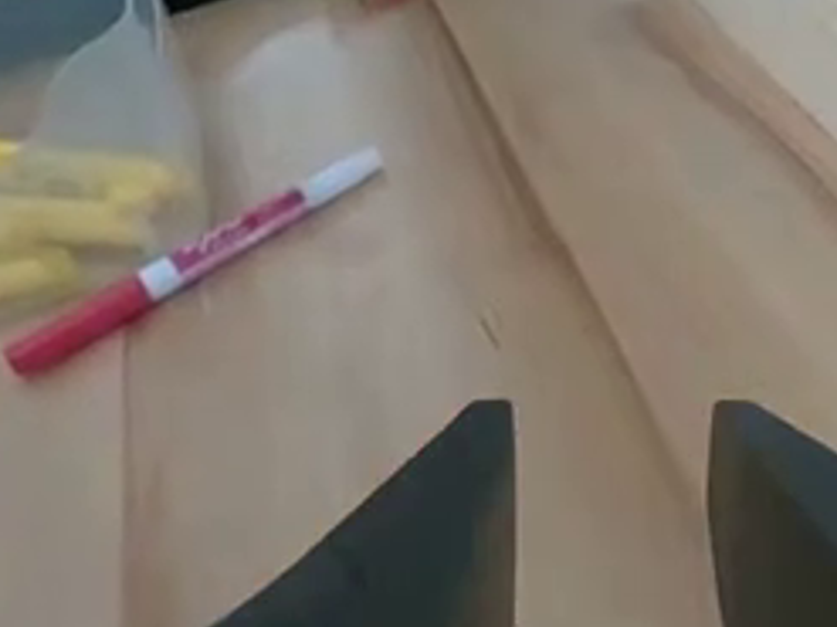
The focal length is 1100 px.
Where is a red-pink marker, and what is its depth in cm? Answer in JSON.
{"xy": [144, 289], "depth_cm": 35.2}
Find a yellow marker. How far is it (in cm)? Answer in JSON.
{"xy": [38, 272], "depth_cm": 36.7}
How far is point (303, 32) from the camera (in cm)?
48.4
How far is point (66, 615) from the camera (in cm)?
26.7
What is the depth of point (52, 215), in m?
0.357
